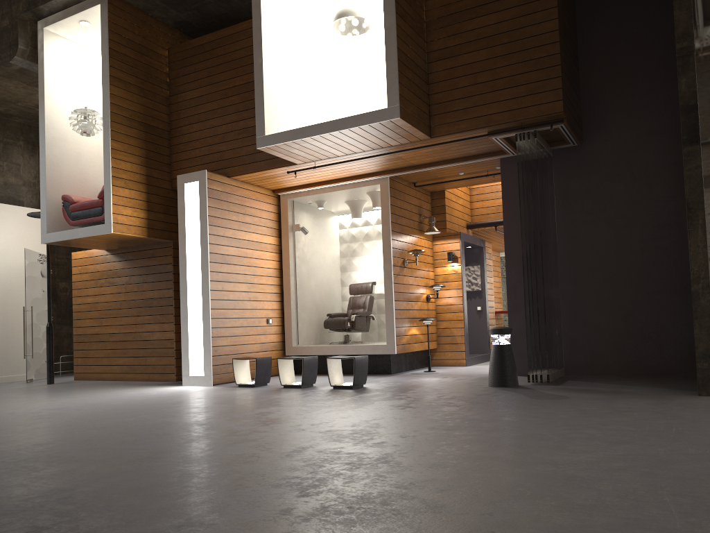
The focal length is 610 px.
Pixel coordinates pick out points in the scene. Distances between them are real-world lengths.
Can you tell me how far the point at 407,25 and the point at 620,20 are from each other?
2930 mm

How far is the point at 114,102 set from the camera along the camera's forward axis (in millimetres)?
8901

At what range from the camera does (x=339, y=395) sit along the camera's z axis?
22.6ft

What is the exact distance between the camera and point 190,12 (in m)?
9.58

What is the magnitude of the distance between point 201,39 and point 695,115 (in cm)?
713

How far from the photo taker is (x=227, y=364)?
8999 mm

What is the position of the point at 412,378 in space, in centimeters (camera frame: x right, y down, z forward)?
(81, 114, 862)

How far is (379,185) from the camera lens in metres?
9.51

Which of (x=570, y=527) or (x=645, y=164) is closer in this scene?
(x=570, y=527)

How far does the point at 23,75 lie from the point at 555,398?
31.6 ft

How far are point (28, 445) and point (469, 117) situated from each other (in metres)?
5.78

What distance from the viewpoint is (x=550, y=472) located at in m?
3.09

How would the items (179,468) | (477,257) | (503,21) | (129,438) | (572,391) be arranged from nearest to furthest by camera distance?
1. (179,468)
2. (129,438)
3. (572,391)
4. (503,21)
5. (477,257)

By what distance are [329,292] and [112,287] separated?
3740 mm

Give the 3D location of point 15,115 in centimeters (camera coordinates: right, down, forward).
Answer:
(-656, -351, 1186)

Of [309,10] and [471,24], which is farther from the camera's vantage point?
[309,10]

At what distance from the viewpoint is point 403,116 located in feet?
22.8

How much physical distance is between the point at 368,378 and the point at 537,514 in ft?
21.3

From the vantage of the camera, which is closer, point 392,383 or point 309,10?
point 392,383

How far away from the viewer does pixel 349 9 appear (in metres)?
7.75

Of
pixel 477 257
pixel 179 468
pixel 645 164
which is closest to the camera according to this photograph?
pixel 179 468

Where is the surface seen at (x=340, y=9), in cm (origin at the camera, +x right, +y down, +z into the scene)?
(-19, -366, 782)

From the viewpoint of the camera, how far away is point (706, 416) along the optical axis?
4544 mm
